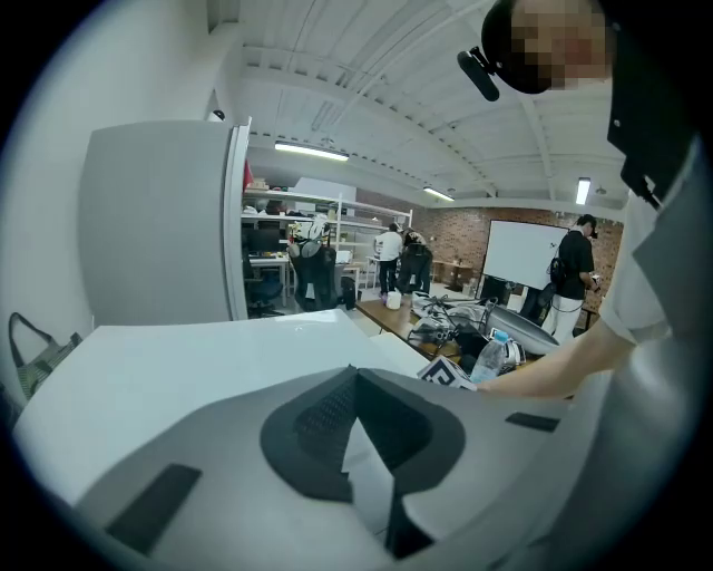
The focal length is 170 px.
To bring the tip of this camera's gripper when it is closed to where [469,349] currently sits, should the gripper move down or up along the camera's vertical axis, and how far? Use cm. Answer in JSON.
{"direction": "down", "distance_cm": 22.4}

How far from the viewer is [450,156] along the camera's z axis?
101.89 inches

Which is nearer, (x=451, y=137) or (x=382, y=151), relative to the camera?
(x=451, y=137)

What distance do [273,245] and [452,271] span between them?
489.1cm

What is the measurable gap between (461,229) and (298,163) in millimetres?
4865

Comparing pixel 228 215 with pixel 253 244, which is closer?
pixel 228 215

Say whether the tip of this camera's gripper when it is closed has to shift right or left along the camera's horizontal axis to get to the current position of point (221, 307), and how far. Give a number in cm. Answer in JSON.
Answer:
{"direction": "left", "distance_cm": 45.2}

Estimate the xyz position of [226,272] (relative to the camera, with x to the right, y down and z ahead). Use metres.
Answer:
(-0.406, -0.026, 0.438)

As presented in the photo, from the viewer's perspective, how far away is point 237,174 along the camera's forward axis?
41.0 cm

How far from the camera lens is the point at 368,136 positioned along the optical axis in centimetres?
254.4

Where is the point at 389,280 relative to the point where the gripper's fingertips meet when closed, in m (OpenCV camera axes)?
(0.616, -0.066, 3.272)

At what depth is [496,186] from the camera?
11.857 feet

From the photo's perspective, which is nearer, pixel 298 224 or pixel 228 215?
pixel 228 215

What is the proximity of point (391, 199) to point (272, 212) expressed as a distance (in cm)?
341.7

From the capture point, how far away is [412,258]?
2718 mm

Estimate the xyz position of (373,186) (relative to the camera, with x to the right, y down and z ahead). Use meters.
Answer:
(0.403, -2.540, 4.159)

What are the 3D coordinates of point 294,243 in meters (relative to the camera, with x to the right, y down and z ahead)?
(-0.570, -0.333, 1.420)

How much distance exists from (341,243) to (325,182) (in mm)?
1760

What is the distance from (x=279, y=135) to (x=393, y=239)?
10.108 ft

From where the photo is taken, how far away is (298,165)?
3243 millimetres

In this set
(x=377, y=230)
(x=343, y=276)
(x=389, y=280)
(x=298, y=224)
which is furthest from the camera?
(x=377, y=230)

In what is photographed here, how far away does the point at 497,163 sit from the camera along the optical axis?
8.153 feet

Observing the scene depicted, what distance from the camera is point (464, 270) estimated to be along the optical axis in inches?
181.40

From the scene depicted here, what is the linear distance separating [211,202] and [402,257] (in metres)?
2.753

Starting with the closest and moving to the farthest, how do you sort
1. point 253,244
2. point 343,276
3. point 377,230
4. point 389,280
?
point 343,276
point 253,244
point 389,280
point 377,230

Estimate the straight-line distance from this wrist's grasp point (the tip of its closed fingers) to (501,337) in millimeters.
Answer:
446

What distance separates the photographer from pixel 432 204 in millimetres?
5139
